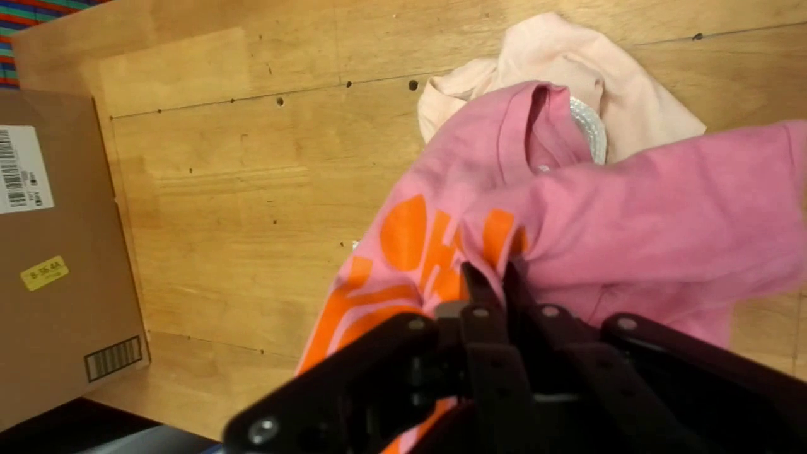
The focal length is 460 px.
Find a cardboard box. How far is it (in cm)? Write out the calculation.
Location: (63, 252)
Opposite edges: (75, 96), (75, 398)
Span in pixels = 398 - 96 = 302 px
Physical span ≈ 39.7 cm
Distance from the camera = focal length * physical span / span in pixels = 460 * 39.7 / 302 = 60.5 cm
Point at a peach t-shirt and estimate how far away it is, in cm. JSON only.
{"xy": [630, 95], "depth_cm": 33.3}
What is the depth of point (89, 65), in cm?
63.3
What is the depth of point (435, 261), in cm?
18.2
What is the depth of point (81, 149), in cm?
62.0
